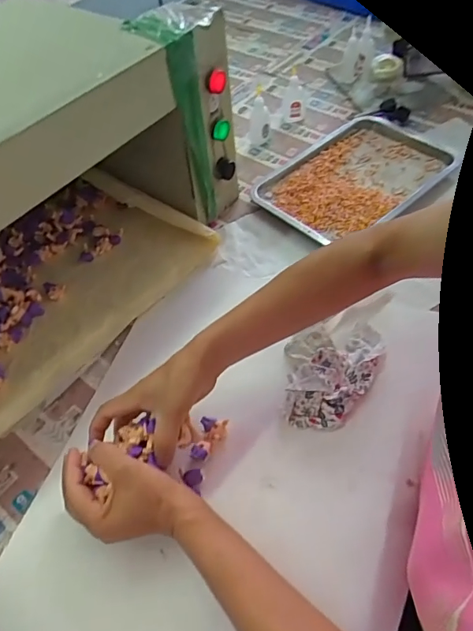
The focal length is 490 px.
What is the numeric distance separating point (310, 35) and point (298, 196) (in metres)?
0.567

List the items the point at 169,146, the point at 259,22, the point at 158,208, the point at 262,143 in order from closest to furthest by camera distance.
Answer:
the point at 169,146, the point at 158,208, the point at 262,143, the point at 259,22

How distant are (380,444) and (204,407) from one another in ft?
0.649

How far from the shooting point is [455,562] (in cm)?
27.8

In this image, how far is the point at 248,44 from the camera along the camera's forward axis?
108.2 centimetres

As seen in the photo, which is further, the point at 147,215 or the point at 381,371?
the point at 147,215

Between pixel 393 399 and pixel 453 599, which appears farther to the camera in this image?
pixel 393 399

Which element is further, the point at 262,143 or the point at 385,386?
the point at 262,143

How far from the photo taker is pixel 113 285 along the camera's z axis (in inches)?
27.66

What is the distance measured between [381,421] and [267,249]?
307 mm

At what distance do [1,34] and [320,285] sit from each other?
1.496 feet

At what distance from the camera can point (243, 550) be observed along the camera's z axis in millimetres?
416

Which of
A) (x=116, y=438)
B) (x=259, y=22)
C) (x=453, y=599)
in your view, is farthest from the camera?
(x=259, y=22)

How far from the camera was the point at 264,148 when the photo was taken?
34.51 inches

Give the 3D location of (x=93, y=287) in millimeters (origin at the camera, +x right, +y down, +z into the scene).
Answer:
(-205, -40, 701)

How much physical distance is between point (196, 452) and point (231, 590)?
0.155 metres

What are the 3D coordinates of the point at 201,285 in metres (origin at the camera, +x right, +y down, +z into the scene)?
(-0.049, -0.042, 0.683)

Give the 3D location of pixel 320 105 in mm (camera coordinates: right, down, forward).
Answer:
(162, -406, 946)

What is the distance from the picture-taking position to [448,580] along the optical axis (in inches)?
10.94

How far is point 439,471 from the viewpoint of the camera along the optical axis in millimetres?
337

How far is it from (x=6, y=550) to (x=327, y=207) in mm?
599

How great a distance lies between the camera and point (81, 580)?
0.467 metres

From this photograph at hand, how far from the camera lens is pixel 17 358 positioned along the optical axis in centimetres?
61.9
